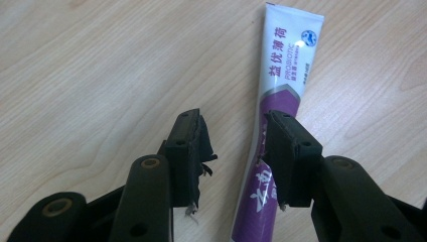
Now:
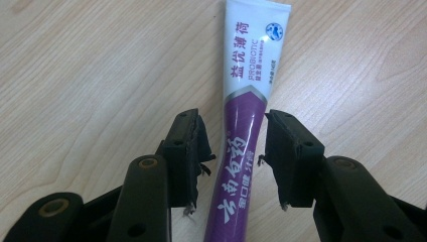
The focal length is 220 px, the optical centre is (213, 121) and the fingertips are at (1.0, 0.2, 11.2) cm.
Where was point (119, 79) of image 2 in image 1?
[160, 72]
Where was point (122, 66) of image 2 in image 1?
[164, 60]
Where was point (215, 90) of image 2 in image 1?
[249, 88]
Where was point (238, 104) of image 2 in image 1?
[274, 100]
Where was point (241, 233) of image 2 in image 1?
[270, 224]
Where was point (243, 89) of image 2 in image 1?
[279, 87]
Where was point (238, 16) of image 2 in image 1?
[277, 22]
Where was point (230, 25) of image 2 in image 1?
[269, 30]
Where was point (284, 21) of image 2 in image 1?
[318, 29]
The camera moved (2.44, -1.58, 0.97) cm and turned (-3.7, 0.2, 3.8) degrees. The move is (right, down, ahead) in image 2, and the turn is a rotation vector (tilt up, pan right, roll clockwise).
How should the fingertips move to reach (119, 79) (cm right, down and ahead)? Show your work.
Match in image 1: (160, 72)
Lens distortion: small
Corrected for the turn = (160, 72) rotated by (3.7, -0.2, -3.8) degrees = (155, 61)
Shift in x = 155 - 119 = 36 px
Pixels from centre = 155 - 213 = -58 px
Depth = (focal length · move right - pixels from centre · move ahead) / shift = (220 · 2.44 - (-58) · 0.97) / 36 = (536.8 - (-56.26)) / 36 = 593.06 / 36 = 16.5 cm
Right of the camera = (x - centre x) · depth / focal length = (119 - 213) · 16.5 / 220 = -7.0 cm
Down from the camera = (y - centre y) · depth / focal length = (79 - 121) · 16.5 / 220 = -3.1 cm
From the fingertips = (right, down, depth) - fingertips = (-7.0, -3.1, 16.5) - (1.0, 0.2, 11.2) = (-8.0, -3.3, 5.3) cm
Between the fingers? no
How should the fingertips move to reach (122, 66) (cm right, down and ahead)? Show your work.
Match in image 1: (164, 60)
Lens distortion: small
Corrected for the turn = (164, 60) rotated by (3.7, -0.2, -3.8) degrees = (158, 48)
Shift in x = 158 - 122 = 36 px
Pixels from centre = 158 - 213 = -55 px
Depth = (focal length · move right - pixels from centre · move ahead) / shift = (220 · 2.44 - (-55) · 0.97) / 36 = (536.8 - (-53.35)) / 36 = 590.15 / 36 = 16.4 cm
Right of the camera = (x - centre x) · depth / focal length = (122 - 213) · 16.4 / 220 = -6.8 cm
Down from the camera = (y - centre y) · depth / focal length = (66 - 121) · 16.4 / 220 = -4.1 cm
From the fingertips = (right, down, depth) - fingertips = (-6.8, -4.1, 16.4) - (1.0, 0.2, 11.2) = (-7.8, -4.3, 5.2) cm
Between the fingers? no
